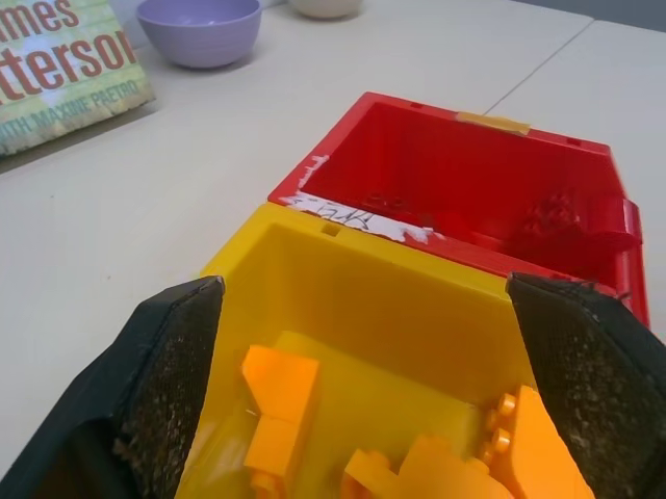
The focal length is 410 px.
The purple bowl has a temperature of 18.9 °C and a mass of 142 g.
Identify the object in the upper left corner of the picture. It is a book with the name Patterson partly visible on its cover.
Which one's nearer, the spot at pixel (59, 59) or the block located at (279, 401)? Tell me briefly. the block located at (279, 401)
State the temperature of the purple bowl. 18.9 °C
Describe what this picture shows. Two dark gripper fingers reach over a yellow bin holding orange toy-like pieces, with a red bin, a book and two bowls on the pale tabletop beyond.
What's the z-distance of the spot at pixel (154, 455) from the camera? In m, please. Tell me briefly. About 0.063 m.
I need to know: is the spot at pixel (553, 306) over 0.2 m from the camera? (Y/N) N.
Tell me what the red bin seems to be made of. Hard, shiny plastic
